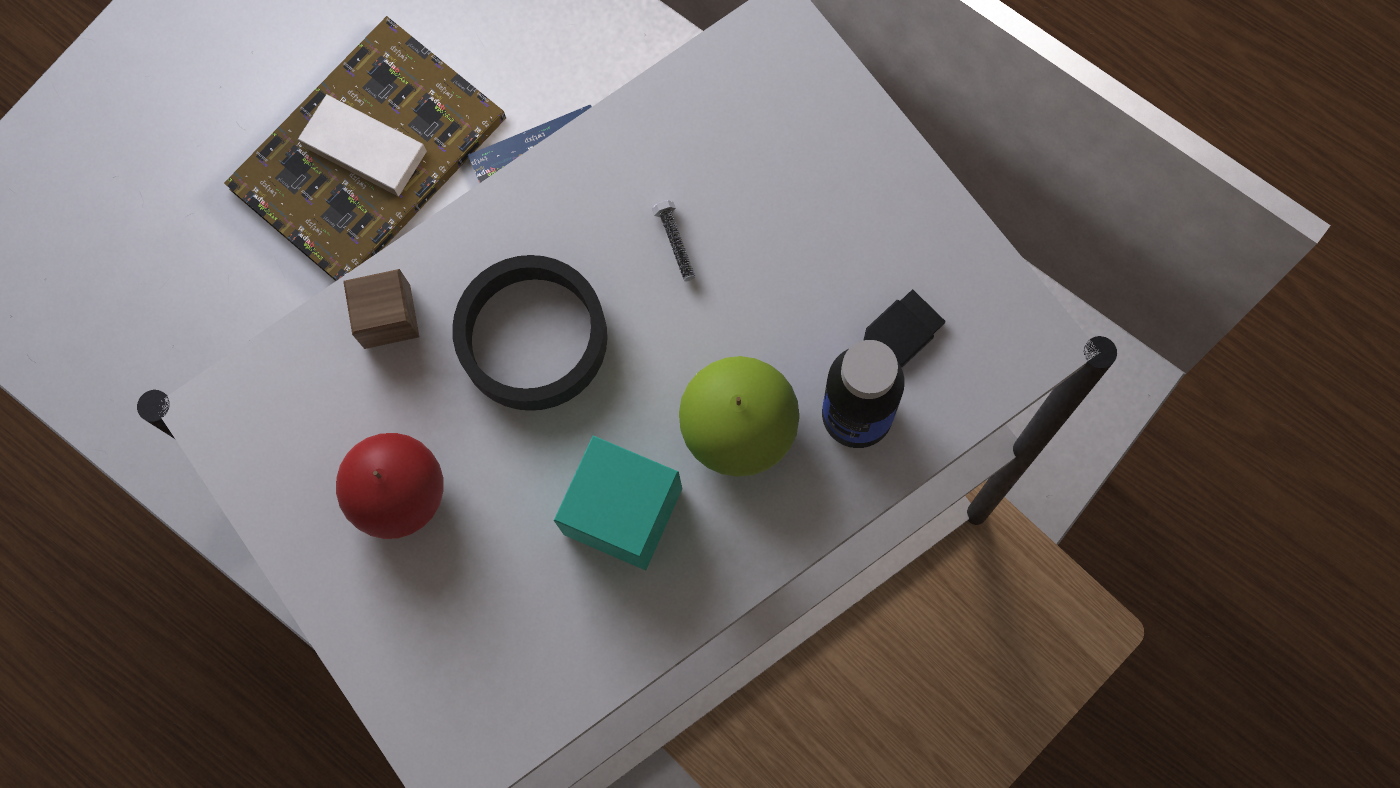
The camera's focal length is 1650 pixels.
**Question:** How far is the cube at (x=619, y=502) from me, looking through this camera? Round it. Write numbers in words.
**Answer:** Ninety-four centimetres

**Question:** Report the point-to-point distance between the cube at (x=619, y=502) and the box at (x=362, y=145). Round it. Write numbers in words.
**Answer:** Eighty-two centimetres

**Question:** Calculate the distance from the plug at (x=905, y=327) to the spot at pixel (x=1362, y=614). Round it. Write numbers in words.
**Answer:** One hundred fifty-two centimetres

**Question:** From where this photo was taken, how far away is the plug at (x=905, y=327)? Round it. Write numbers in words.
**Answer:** One hundred centimetres

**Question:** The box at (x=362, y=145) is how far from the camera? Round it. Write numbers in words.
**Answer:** One hundred sixty-three centimetres

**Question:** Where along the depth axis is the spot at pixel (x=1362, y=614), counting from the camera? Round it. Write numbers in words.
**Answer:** Two hundred twenty-six centimetres

